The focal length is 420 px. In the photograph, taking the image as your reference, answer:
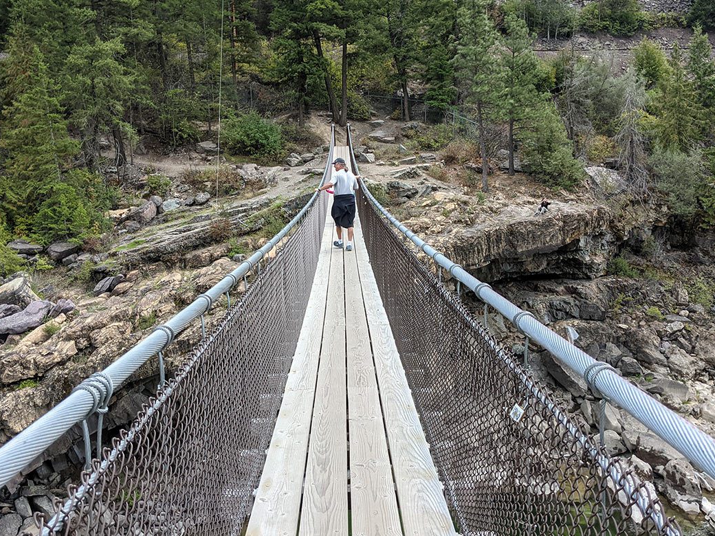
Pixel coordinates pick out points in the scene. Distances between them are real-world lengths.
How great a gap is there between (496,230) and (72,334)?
36.4 ft

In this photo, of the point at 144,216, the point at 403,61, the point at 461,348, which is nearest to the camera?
the point at 461,348

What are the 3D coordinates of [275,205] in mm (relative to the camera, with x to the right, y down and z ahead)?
(-2658, -2038, 13596)

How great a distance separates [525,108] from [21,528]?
60.1 feet

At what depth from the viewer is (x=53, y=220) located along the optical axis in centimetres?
1480

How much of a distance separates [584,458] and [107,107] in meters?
23.1

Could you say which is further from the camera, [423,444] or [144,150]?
[144,150]

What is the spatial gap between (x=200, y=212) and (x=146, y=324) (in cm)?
669

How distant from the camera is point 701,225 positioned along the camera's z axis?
18.6 meters

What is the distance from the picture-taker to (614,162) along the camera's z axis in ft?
60.8

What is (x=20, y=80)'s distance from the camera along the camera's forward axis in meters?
16.8

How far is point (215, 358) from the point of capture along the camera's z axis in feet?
6.22

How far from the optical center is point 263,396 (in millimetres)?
2852

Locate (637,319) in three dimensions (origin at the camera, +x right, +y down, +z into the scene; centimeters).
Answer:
(967, 177, 1460)

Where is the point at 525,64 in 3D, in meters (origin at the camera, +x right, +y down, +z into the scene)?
(6.32, -7.64, 15.88)

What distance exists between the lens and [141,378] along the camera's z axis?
28.5 feet

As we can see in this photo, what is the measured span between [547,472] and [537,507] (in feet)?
0.50

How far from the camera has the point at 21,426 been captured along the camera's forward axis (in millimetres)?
7728

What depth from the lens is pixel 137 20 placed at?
761 inches

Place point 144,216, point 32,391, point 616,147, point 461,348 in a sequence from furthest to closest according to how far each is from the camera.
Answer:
point 616,147 > point 144,216 > point 32,391 > point 461,348

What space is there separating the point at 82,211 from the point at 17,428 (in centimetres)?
884

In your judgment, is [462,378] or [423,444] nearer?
[462,378]

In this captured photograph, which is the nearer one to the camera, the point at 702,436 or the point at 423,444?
the point at 702,436
